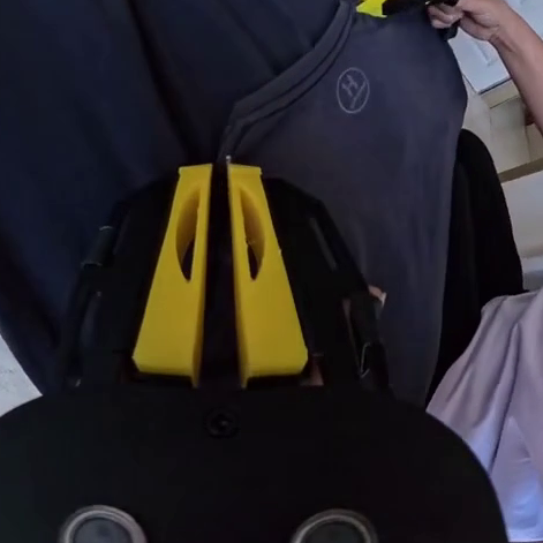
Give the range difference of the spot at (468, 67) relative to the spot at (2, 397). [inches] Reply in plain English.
Compared with the spot at (2, 397), the spot at (468, 67) is farther from the lens by 61.4 in.
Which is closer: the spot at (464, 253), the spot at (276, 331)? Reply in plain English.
In the comparison between the spot at (464, 253) and the spot at (276, 331), the closer to the camera is the spot at (276, 331).
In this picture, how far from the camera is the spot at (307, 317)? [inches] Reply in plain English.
The estimated depth of the spot at (307, 317) from the camera is 3.1 in.
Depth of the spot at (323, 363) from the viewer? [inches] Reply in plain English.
As far as I can tell, the spot at (323, 363) is 2.9 in from the camera.
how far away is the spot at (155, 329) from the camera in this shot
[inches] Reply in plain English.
The photo places the spot at (155, 329) at a depth of 2.8 in.
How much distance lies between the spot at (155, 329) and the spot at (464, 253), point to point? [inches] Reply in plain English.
As the crow flies, the spot at (155, 329) to the spot at (464, 253) is 19.5 in.
